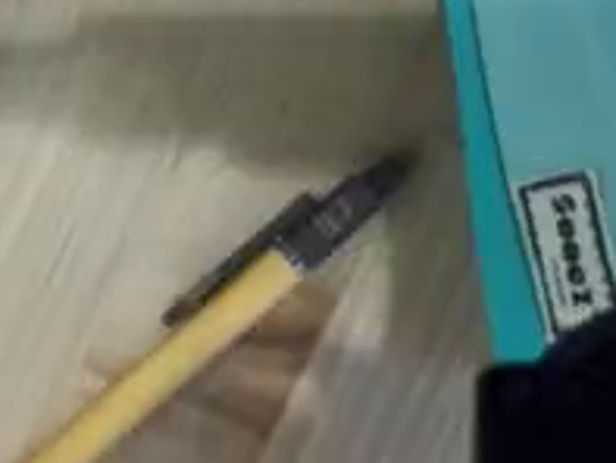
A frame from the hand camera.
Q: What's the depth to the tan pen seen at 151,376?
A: Approximately 0.259 meters.
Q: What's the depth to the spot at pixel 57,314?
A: Approximately 0.267 meters.
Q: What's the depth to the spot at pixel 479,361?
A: Approximately 0.265 meters.
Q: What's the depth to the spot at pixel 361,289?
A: Approximately 0.265 meters.
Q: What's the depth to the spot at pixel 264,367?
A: Approximately 0.266 meters.
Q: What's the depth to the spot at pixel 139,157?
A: Approximately 0.265 meters.
